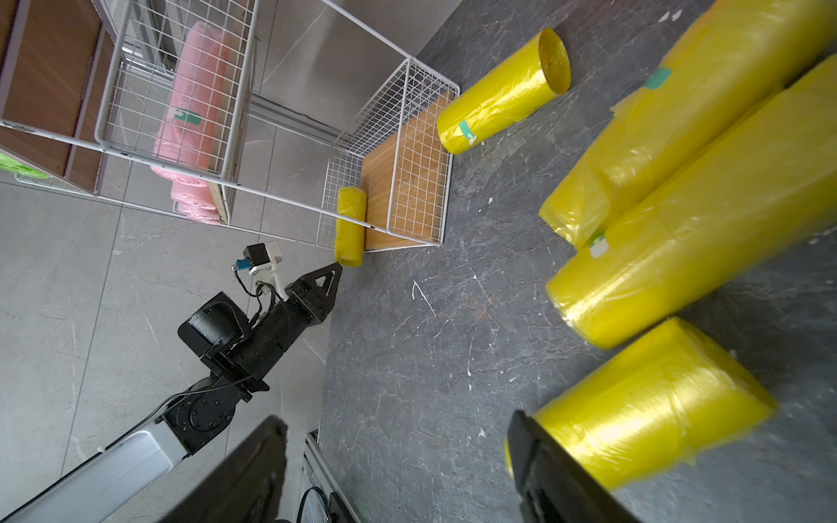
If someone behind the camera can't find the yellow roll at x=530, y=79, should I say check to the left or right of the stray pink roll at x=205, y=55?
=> right
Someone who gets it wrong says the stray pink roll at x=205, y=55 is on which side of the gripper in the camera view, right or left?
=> right
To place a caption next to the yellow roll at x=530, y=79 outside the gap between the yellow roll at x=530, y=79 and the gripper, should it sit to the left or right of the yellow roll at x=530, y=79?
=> right
